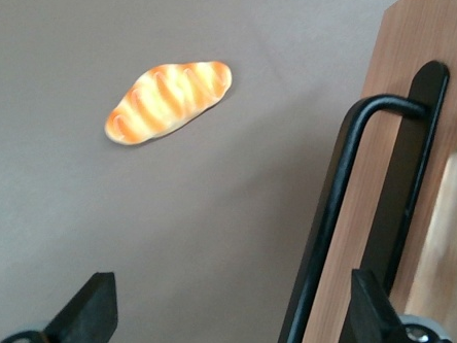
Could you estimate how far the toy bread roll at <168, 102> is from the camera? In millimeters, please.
Approximately 382 mm.
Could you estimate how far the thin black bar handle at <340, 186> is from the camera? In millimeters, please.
Approximately 168 mm.
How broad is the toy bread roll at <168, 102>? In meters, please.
0.062 m
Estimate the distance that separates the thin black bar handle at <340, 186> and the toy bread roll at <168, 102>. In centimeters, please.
Roughly 25.2 cm in a straight line.
